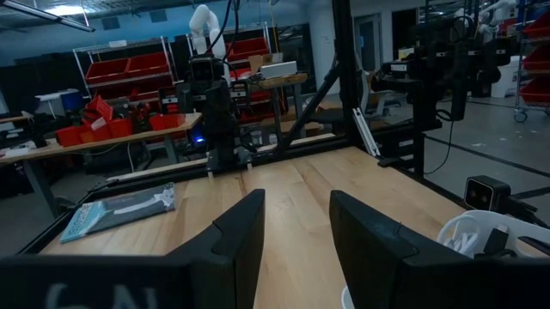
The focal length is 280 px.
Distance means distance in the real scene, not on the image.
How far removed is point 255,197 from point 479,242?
0.27 m

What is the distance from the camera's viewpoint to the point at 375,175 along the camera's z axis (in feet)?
1.95

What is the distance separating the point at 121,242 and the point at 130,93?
11.851 feet

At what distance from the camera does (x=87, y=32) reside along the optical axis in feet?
12.97

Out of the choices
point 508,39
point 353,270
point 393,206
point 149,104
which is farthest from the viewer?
point 149,104

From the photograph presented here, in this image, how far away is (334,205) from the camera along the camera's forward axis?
0.325 feet

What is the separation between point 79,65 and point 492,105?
570.8 centimetres

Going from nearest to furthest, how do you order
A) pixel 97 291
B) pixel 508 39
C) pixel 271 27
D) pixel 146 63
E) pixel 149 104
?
pixel 97 291 < pixel 508 39 < pixel 149 104 < pixel 146 63 < pixel 271 27

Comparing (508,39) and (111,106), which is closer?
(508,39)

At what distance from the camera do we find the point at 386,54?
4477mm

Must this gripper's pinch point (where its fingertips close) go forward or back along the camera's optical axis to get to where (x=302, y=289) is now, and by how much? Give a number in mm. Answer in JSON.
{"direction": "forward", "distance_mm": 215}

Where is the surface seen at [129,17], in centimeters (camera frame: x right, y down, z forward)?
(-217.2, -205.1, 404.5)

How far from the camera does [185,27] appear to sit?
4.16 meters

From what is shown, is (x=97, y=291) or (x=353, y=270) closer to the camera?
(x=97, y=291)

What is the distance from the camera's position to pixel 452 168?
7.576ft

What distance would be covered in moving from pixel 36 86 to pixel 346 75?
4.53 metres

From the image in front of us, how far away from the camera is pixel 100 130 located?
79.14 inches

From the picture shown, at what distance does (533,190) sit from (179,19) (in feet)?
14.94

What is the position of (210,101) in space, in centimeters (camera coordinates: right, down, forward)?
(-13.6, -11.3, 56.5)

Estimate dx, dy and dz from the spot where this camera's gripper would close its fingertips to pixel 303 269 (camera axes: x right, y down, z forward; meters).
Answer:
(0.024, 0.125, 0.248)

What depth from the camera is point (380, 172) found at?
1.983ft

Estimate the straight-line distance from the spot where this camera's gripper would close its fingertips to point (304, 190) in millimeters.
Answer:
471

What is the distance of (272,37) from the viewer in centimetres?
415.9

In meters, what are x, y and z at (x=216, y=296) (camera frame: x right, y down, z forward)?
(-0.010, 0.023, 0.046)

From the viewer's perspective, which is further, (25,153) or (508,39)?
(25,153)

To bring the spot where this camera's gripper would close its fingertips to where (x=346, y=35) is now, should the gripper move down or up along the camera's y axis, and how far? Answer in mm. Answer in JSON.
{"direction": "up", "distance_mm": 329}

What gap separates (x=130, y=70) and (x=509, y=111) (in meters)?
4.93
